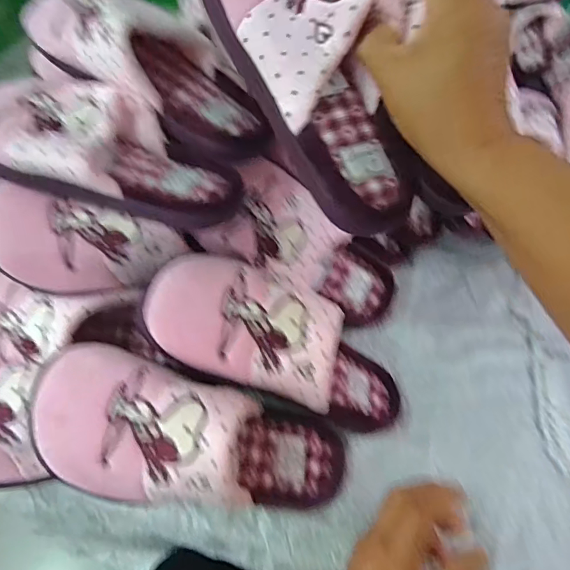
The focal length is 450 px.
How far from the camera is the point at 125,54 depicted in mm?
339

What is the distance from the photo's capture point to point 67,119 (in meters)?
0.35

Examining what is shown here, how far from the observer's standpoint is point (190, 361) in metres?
0.33

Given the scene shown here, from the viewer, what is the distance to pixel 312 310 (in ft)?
1.16

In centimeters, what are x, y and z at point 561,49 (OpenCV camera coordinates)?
(52.6, -44.8, 86.1)

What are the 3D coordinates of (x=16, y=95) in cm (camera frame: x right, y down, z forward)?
(-21.8, -15.3, 36.7)

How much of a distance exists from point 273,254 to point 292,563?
254 millimetres

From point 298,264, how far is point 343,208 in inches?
4.53

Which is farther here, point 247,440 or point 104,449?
point 247,440

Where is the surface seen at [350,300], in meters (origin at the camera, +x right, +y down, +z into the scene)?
(0.068, 0.016, 0.464)

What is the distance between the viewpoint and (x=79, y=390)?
0.30m

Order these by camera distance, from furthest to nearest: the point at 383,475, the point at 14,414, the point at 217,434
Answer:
the point at 383,475, the point at 14,414, the point at 217,434

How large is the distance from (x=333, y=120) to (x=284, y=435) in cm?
25.0

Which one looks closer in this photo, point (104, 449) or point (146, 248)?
point (104, 449)

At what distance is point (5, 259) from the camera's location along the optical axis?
34.8 cm

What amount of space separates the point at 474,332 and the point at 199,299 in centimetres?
31.1

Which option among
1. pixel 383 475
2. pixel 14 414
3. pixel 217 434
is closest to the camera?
pixel 217 434

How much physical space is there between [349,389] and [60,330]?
243mm

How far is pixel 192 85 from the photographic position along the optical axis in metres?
0.39

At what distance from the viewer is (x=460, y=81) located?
24.5cm

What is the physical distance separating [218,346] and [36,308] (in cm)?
15.4

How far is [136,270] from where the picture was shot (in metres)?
0.38

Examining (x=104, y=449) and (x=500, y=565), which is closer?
(x=104, y=449)
